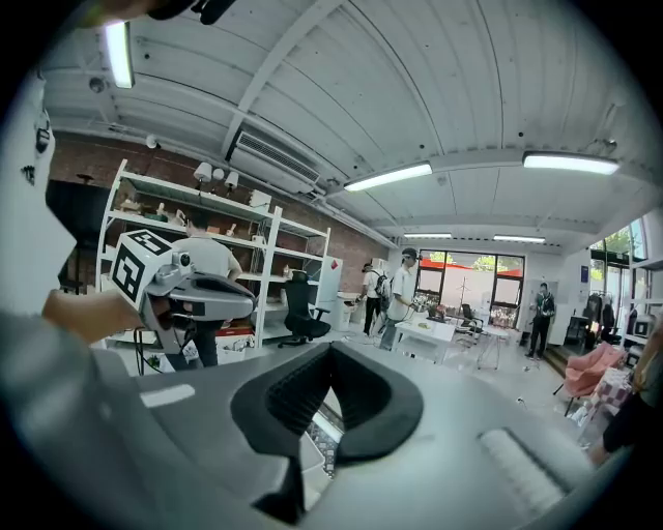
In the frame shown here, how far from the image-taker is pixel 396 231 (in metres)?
4.568

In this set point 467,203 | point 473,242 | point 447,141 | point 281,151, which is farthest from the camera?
point 473,242

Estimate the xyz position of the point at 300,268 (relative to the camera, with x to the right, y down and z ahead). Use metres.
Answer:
(-0.606, 0.056, 2.998)

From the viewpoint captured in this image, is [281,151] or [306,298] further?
[306,298]

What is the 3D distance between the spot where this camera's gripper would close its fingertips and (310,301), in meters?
2.703

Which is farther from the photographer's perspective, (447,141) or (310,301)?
(310,301)

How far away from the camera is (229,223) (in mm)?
2057

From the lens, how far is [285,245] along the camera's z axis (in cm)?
276.0

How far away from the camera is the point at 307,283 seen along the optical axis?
96.28 inches

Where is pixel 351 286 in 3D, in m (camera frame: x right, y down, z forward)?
(0.541, 0.565, 4.255)

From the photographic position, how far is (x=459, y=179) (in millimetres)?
1751

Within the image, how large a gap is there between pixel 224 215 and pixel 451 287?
5.971 meters

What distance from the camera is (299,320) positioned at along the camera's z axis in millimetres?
1837

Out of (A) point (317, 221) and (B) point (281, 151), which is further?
(A) point (317, 221)

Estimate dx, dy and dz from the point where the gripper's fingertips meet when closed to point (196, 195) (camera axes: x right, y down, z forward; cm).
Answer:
(-146.8, -82.2, 118.7)

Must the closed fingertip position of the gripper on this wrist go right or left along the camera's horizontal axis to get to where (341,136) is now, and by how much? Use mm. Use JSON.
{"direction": "right", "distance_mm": 121}

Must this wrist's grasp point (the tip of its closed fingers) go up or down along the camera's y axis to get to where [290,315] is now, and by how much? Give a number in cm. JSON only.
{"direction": "down", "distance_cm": 59.2}

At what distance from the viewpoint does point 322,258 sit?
2.604m

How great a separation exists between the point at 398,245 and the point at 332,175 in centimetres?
374.5

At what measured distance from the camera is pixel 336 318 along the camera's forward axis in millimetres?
3298

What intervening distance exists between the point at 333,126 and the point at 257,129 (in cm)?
96.6

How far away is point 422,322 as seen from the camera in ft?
5.847

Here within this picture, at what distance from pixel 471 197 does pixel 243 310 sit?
10.978ft

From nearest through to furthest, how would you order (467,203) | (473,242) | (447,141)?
1. (447,141)
2. (467,203)
3. (473,242)

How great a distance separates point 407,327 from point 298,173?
2.444 m

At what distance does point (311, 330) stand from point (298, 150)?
251.8 centimetres

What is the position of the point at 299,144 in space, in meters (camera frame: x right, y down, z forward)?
(-0.416, -1.574, 1.702)
